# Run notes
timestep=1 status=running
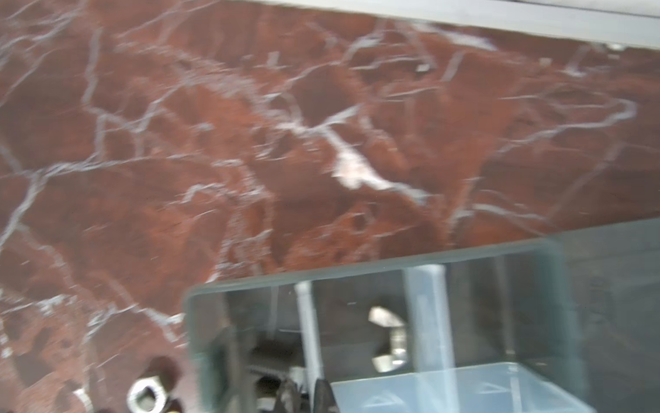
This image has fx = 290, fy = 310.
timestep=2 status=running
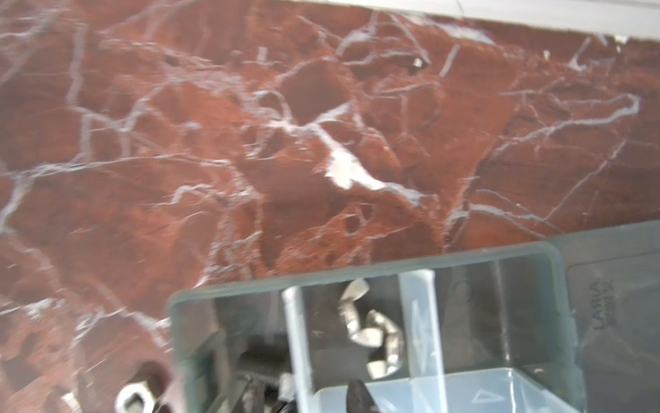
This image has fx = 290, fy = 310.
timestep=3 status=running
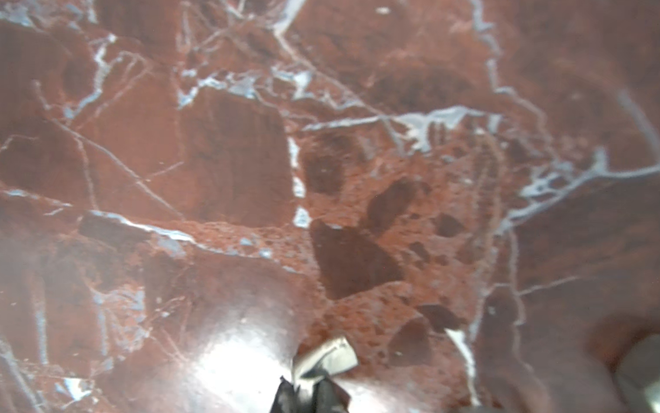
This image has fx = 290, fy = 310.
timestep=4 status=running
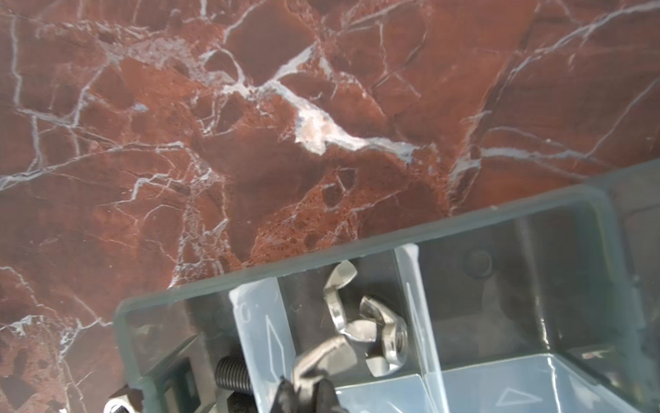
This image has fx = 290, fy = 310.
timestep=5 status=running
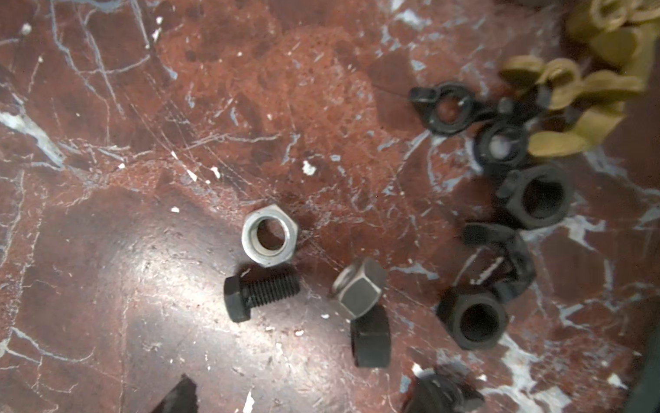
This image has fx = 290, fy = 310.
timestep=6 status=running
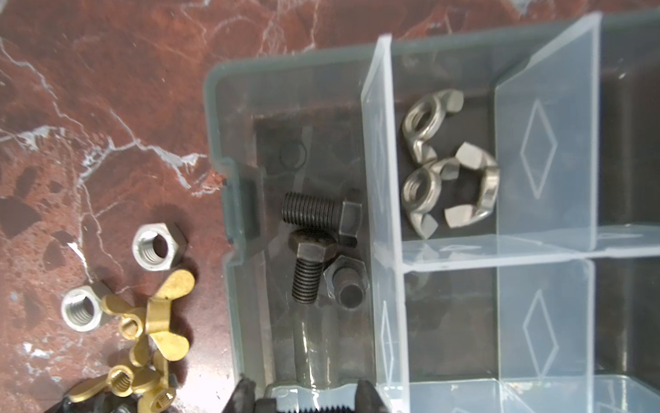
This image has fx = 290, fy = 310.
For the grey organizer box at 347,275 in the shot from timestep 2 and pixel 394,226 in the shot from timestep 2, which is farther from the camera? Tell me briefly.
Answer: Pixel 394,226 in the shot from timestep 2.
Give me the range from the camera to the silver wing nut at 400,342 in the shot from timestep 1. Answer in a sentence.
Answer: The camera is 181 mm from the silver wing nut at 400,342 in the shot from timestep 1.
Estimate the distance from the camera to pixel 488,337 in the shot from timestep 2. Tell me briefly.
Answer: Estimated at 195 mm.
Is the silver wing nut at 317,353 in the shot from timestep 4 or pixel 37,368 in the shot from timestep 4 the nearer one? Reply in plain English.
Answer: Looks like the silver wing nut at 317,353 in the shot from timestep 4.
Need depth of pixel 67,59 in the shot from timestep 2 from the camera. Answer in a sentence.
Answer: That's 198 mm.
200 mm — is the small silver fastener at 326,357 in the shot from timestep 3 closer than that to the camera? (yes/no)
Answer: Yes.
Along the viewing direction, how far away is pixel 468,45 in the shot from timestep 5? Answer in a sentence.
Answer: Pixel 468,45 in the shot from timestep 5 sits about 133 mm away.
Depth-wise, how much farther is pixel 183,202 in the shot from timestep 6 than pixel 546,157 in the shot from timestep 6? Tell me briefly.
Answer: Around 35 mm, I think.
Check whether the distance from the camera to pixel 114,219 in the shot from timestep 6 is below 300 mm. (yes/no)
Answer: Yes.
